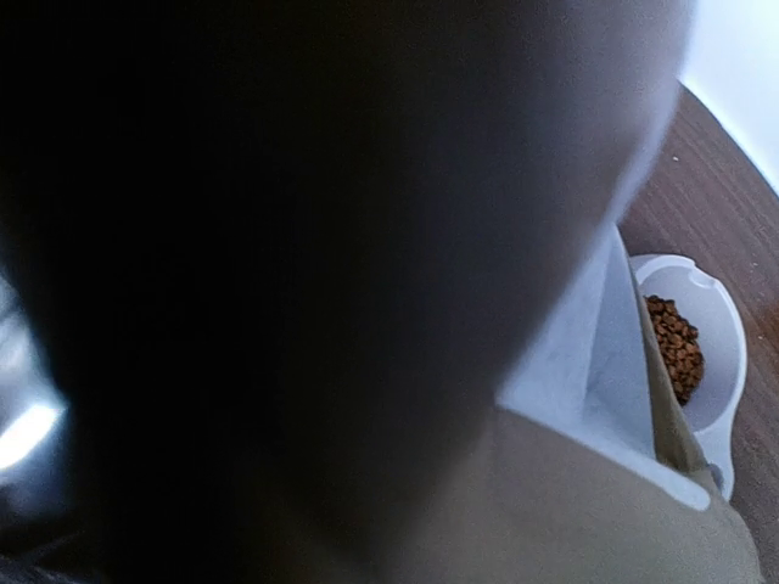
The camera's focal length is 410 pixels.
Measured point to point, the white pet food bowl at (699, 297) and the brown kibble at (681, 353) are 49 millimetres apart.
